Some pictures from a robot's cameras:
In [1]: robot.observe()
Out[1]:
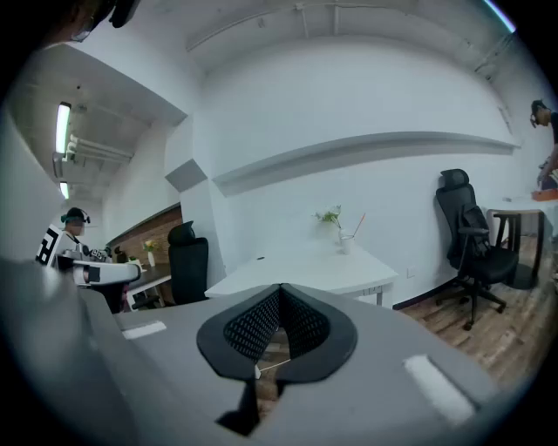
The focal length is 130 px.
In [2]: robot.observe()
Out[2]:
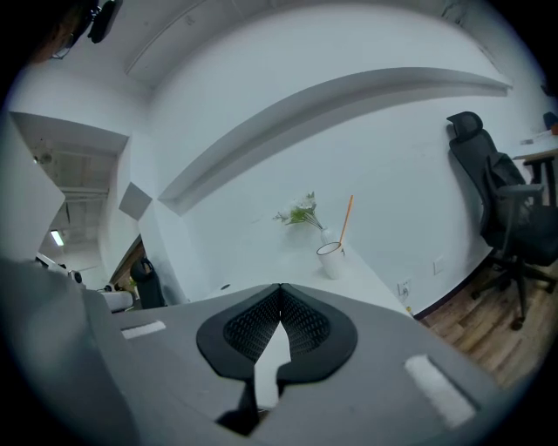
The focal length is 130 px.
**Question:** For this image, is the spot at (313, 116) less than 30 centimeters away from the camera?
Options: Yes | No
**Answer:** No

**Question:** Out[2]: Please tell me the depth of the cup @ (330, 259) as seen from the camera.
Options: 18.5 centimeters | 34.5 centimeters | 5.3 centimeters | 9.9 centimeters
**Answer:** 34.5 centimeters

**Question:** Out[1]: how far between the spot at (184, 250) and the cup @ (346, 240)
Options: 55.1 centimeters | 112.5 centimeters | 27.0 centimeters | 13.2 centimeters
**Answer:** 112.5 centimeters

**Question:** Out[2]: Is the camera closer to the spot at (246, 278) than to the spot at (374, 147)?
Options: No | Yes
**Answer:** No

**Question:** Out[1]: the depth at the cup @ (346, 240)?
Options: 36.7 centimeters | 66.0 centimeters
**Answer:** 66.0 centimeters

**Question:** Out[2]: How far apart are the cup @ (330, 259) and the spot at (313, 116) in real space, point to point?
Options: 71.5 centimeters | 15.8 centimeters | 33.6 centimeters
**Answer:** 71.5 centimeters

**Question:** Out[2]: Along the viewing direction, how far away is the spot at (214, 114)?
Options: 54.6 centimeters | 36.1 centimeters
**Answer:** 54.6 centimeters

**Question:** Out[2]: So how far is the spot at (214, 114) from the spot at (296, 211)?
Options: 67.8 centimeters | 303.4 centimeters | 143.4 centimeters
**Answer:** 67.8 centimeters

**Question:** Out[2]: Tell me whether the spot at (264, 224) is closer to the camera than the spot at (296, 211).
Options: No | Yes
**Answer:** No

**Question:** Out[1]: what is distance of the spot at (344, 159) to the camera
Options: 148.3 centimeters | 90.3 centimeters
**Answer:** 90.3 centimeters

